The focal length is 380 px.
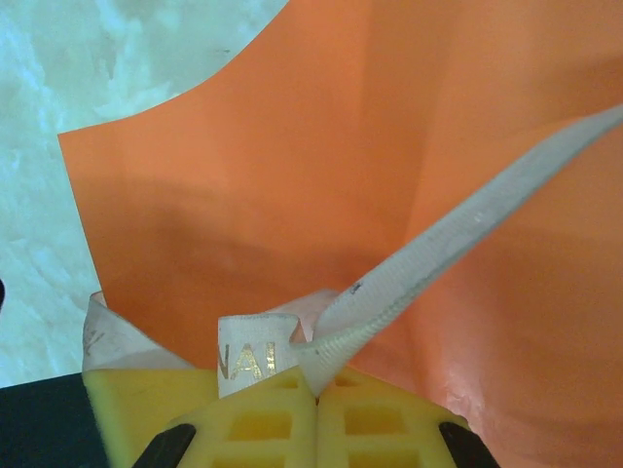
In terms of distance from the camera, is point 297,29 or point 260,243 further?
point 260,243

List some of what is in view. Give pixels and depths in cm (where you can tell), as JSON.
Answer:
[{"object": "paper", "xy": [243, 195], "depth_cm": 17.7}, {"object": "ribbon", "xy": [458, 244]}]

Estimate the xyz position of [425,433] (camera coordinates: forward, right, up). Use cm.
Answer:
(6.1, 1.8, -3.1)

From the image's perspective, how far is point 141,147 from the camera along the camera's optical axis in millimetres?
203

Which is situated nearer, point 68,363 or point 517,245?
point 517,245

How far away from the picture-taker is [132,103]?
0.20m

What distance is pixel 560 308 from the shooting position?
0.400 feet

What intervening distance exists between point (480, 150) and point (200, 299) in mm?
153

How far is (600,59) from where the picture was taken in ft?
0.35

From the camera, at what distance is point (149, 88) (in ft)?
0.62

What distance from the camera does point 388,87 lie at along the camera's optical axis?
0.447 ft

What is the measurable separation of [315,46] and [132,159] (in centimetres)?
12.1

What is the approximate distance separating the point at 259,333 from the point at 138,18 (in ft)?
0.55

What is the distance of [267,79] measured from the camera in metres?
0.16

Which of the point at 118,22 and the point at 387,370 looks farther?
the point at 118,22

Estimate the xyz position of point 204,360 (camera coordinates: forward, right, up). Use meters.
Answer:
(0.205, -0.058, -0.066)

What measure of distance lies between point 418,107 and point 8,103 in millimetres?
265

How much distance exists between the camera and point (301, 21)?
0.484 ft
